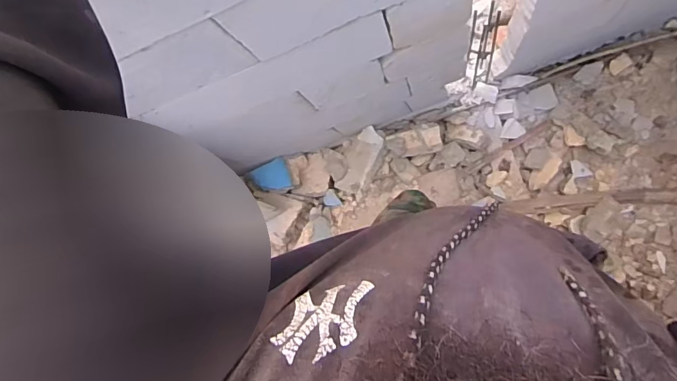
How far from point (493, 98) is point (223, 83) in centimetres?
92.3

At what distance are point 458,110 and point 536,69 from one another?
10.57 inches

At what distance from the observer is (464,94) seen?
153.3cm

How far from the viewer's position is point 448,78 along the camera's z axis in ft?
4.321

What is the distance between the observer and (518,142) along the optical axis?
1531mm

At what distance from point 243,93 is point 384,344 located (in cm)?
89.1

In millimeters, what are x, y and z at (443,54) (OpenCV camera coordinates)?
(267, -345, 1135)

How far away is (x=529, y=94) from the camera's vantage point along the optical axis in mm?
1526

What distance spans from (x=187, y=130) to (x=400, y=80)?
1.841 ft

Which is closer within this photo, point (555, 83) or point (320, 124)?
point (320, 124)

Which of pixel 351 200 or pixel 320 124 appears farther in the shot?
pixel 351 200

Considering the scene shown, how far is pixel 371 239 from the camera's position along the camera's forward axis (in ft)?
1.302

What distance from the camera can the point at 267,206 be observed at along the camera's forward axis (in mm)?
1496

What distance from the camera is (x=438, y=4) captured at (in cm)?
85.2

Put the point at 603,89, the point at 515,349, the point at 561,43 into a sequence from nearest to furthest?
1. the point at 515,349
2. the point at 561,43
3. the point at 603,89

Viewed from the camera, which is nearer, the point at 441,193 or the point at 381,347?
the point at 381,347

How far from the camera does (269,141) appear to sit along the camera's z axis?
1.326 metres

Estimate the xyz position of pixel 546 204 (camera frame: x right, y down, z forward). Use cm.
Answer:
(69.5, 4.8, 150.0)

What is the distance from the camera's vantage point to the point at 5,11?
180mm

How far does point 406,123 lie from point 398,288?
1397 millimetres

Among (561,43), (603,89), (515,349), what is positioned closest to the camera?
(515,349)

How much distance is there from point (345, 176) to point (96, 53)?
135.8 cm

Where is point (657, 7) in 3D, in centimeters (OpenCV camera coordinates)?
(98.3, -56.3, 138.0)
